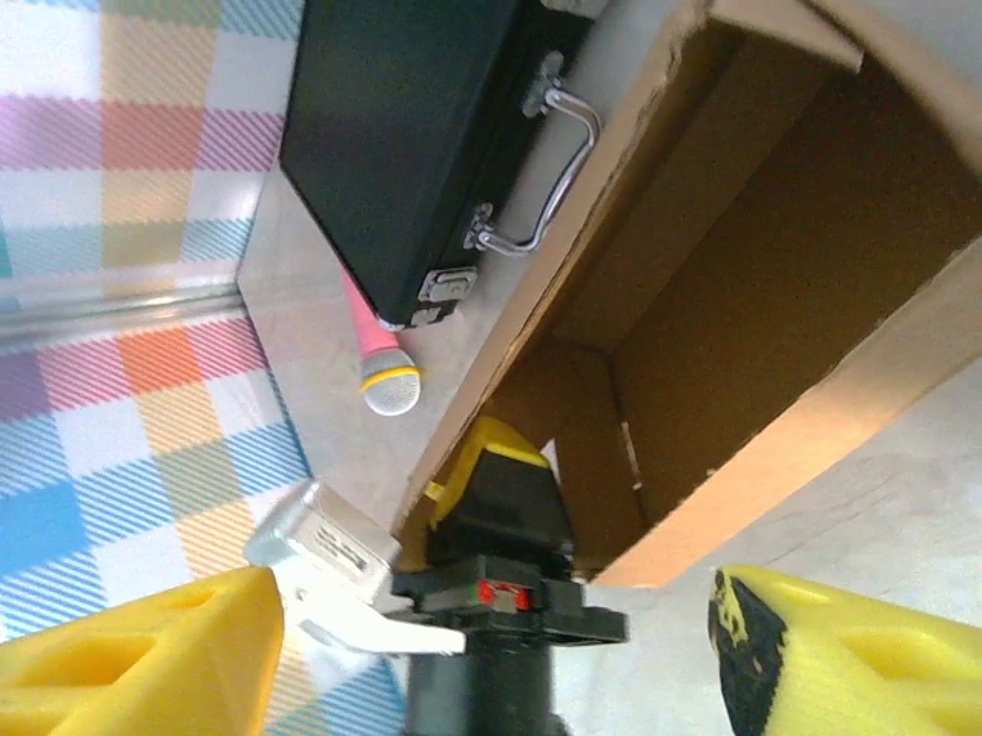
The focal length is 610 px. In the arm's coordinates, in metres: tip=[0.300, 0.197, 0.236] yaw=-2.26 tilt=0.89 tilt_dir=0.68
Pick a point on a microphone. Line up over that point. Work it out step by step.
Microphone: pixel (381, 361)
Spot straight below the gripper: (832, 409)
Gap right in the image ≈ -0.366 m
Gap up in the image ≈ -0.079 m (measured parallel to the ground, though from here the point appears above the landing spot)
Image right, in the arm's axes = (cos(yaw), sin(yaw)) = (cos(-2.26), sin(-2.26)) = (-0.636, -0.772)
Image up, in the arm's axes = (-sin(yaw), cos(yaw)) = (0.772, -0.636)
Move = gap right × image right + gap up × image up = -0.366 × (-0.636, -0.772) + (-0.079) × (0.772, -0.636) = (0.172, 0.333) m
Goal = tip + move = (0.300, 0.197) + (0.172, 0.333) = (0.472, 0.530) m
Distance to move = √(0.172² + 0.333²) = 0.375 m
Lined up to begin with (within 0.02 m)? 0.375 ≥ 0.02, so no
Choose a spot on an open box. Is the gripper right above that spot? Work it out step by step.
Open box: pixel (738, 305)
Spot straight below the gripper: (832, 409)
Gap right in the image ≈ -0.067 m
Gap up in the image ≈ 0.011 m
Image right, in the arm's axes = (cos(yaw), sin(yaw)) = (cos(-2.26), sin(-2.26)) = (-0.636, -0.772)
Image up, in the arm's axes = (-sin(yaw), cos(yaw)) = (0.772, -0.636)
Move = gap right × image right + gap up × image up = -0.067 × (-0.636, -0.772) + 0.011 × (0.772, -0.636) = (0.051, 0.045) m
Goal = tip + move = (0.300, 0.197) + (0.051, 0.045) = (0.351, 0.242) m
Distance to move = √(0.051² + 0.045²) = 0.068 m
Lined up (within 0.02 m)? 0.068 ≥ 0.02, so no
